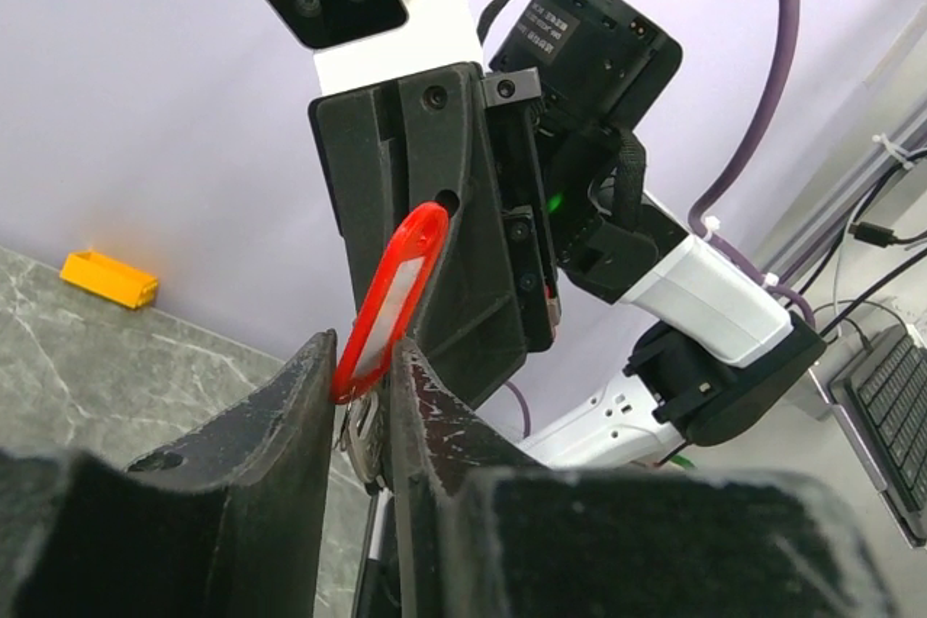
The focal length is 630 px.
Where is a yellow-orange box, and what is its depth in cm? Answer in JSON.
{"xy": [97, 273], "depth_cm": 77.1}
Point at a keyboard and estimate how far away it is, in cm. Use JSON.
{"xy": [904, 422], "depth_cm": 61.1}
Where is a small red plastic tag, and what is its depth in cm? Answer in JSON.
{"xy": [357, 379], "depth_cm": 14.5}
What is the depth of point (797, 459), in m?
1.062
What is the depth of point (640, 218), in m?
0.319
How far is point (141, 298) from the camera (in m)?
0.782
